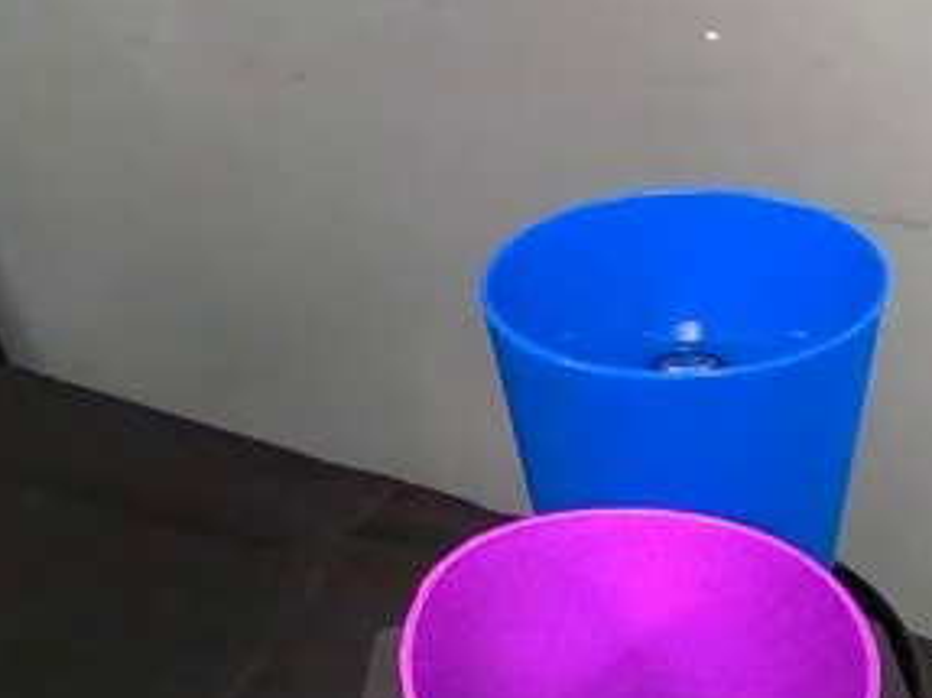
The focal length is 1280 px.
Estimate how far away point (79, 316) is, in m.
1.00
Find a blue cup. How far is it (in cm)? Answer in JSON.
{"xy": [686, 332], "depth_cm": 22.1}
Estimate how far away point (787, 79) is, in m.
0.62
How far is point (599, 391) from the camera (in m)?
0.19
